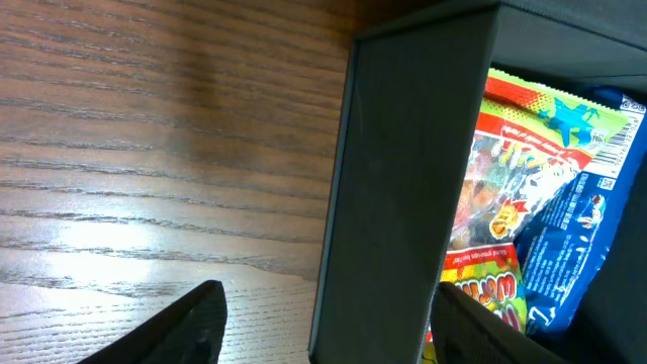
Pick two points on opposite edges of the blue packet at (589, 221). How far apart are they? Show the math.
Real size ≈ 4.1 cm
Opposite edges: (551, 202), (614, 234)
Size in the image = √((614 - 551)² + (234 - 202)²) = 71 px
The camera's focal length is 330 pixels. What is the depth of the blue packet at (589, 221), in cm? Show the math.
Depth = focal length × real size / size in the image = 330 × 4.1 / 71 = 19.1 cm
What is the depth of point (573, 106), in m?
0.167
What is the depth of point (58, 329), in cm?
14.2
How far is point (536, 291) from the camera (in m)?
0.207
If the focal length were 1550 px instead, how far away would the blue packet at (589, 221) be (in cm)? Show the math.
Depth = focal length × real size / size in the image = 1550 × 4.1 / 71 = 89.5 cm
